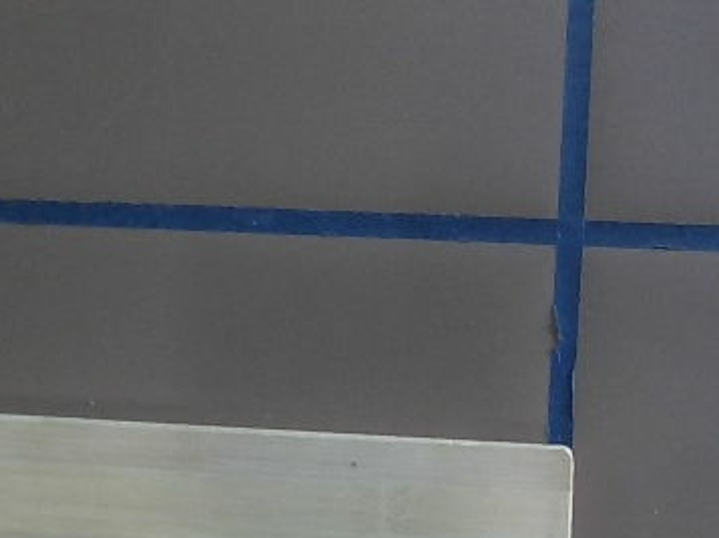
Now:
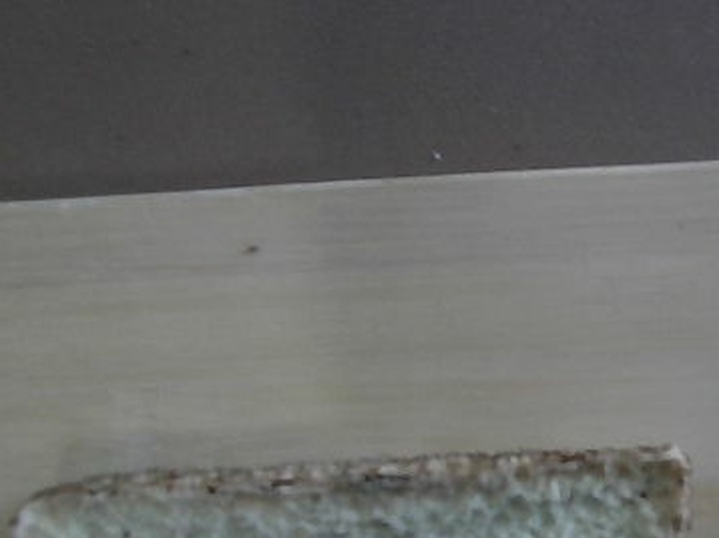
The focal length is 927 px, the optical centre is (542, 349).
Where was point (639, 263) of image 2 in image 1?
[152, 473]
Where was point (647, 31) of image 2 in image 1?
[187, 355]
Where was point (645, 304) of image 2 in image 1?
[152, 492]
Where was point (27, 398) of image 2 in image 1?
out of view
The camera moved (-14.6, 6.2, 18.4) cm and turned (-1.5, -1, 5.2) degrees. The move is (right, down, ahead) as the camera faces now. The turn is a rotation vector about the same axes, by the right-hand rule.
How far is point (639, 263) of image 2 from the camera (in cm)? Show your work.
Same point in image 1: (152, 473)
Lens distortion: small
Without the rotation = (152, 473) rotated by (1.5, 1, -5.2) degrees = (184, 481)
Shift in x = 184 - 639 = -455 px
Pixels from centre = 184 - 542 = -358 px
Depth = (focal length * move right - pixels from centre * move ahead) / shift = (927 * (-14.6) - (-358) * 18.4) / (-455) = (-13534.2 - (-6587.2)) / (-455) = -6947 / (-455) = 15.3 cm
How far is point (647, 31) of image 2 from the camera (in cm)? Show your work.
Same point in image 1: (187, 355)
Lens distortion: small
Without the rotation = (187, 355) rotated by (1.5, 1, -5.2) degrees = (206, 362)
Shift in x = 206 - 647 = -441 px
Pixels from centre = 206 - 542 = -336 px
Depth = (focal length * move right - pixels from centre * move ahead) / shift = (927 * (-14.6) - (-336) * 18.4) / (-441) = (-13534.2 - (-6182.4)) / (-441) = -7351.8 / (-441) = 16.7 cm
